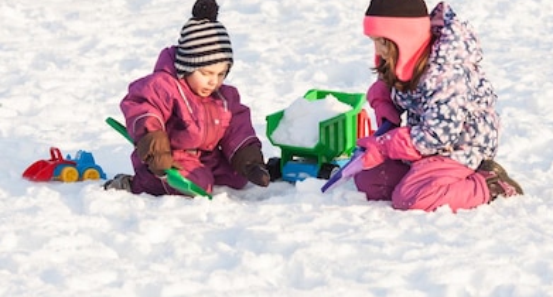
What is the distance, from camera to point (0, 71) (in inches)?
602

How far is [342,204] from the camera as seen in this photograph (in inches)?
380

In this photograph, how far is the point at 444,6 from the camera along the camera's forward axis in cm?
954

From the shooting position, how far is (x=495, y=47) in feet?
54.2

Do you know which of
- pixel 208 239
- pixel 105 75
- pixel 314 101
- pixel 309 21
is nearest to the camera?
pixel 208 239

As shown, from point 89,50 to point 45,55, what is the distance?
0.49m

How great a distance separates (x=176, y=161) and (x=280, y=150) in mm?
1055

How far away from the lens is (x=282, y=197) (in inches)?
391

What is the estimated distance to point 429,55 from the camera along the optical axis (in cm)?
950

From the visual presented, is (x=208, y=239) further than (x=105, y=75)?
No

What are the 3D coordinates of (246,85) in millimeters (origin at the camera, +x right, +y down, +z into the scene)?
(-186, -395, 14562)

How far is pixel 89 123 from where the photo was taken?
42.5ft

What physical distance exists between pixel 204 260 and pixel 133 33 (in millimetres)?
9660

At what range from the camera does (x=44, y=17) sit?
61.8ft

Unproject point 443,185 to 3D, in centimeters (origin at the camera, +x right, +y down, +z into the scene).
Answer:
(68, 15, 945)

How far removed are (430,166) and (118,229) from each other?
1.37 metres

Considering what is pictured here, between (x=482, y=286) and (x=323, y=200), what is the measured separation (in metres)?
2.11

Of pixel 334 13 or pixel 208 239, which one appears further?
pixel 334 13

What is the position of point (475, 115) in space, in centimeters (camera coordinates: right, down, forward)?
(83, -14, 968)

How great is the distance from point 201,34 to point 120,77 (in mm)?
5536

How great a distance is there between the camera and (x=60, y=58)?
52.8 ft

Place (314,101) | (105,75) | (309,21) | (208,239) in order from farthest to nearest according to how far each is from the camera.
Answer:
(309,21) > (105,75) > (314,101) > (208,239)
